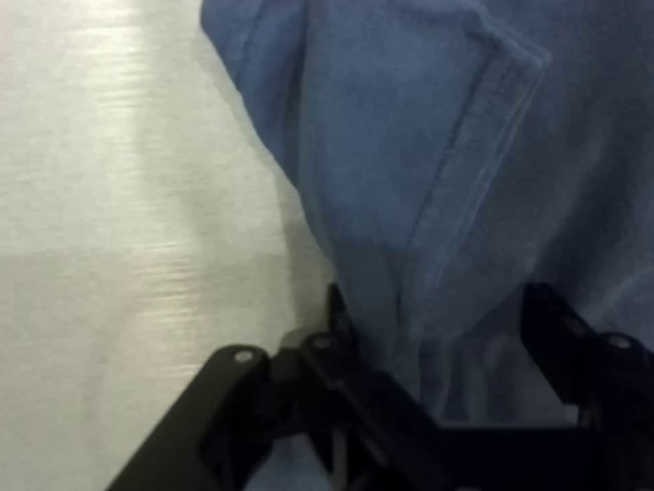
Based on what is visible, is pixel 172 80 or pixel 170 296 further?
pixel 170 296

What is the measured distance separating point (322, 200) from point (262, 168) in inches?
1.09

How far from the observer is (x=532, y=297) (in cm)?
15.5

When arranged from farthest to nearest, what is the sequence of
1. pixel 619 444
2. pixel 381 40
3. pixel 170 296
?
pixel 170 296
pixel 381 40
pixel 619 444

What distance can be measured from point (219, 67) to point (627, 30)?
0.12m

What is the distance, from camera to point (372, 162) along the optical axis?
148mm

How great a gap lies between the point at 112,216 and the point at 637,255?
0.17 metres

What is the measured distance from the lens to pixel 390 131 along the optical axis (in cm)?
14.8

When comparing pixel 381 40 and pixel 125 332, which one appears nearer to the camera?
pixel 381 40

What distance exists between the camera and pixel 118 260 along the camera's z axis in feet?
0.56

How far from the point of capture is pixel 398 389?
0.319 feet

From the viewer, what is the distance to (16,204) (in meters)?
0.16

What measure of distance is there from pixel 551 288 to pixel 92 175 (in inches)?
6.04

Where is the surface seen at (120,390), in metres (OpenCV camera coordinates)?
(-0.076, 0.053, 0.187)

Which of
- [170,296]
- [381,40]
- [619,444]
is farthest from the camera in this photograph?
[170,296]

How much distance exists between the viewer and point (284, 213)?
0.553ft

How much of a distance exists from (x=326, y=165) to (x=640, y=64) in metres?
0.10

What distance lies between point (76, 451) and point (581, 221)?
0.659ft

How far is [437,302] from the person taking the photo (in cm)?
16.5

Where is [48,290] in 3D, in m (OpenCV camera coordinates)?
(-0.095, 0.015, 0.173)

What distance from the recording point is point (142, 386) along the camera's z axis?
0.612 feet

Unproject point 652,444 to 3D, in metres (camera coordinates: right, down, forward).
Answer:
(0.053, 0.032, 0.079)
